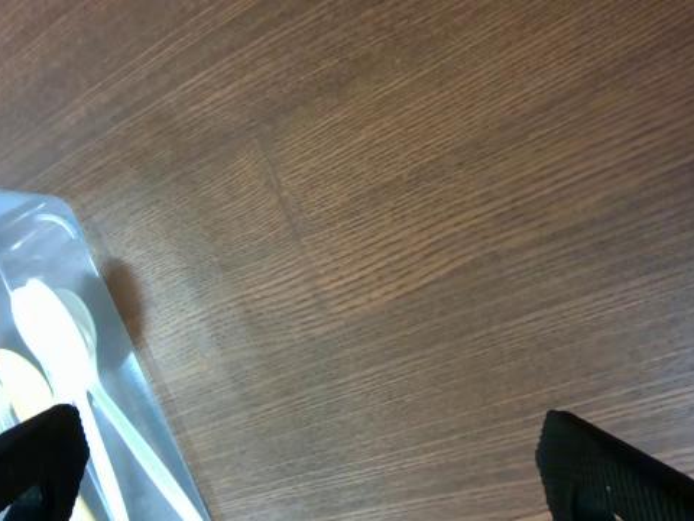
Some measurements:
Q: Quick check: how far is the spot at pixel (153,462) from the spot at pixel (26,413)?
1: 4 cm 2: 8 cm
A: 2
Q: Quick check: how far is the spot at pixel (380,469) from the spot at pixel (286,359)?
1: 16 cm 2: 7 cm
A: 2
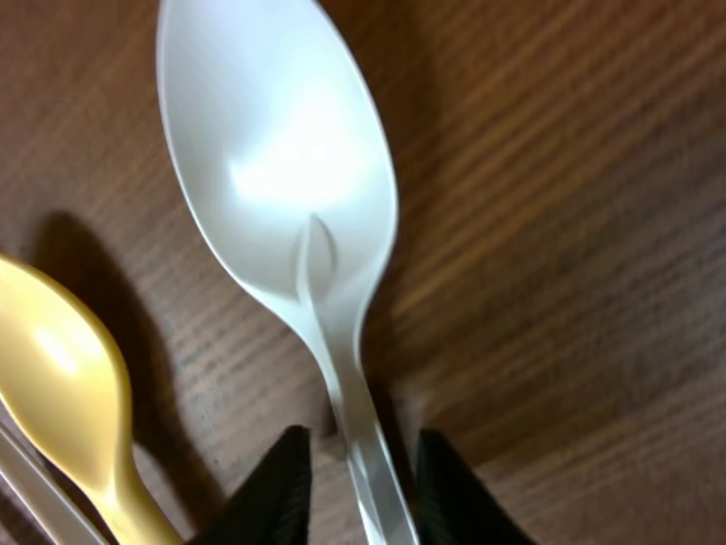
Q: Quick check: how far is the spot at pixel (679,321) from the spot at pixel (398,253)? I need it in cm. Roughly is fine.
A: 5 cm
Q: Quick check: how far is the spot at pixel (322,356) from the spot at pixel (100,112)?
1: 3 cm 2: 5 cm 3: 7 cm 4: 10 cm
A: 3
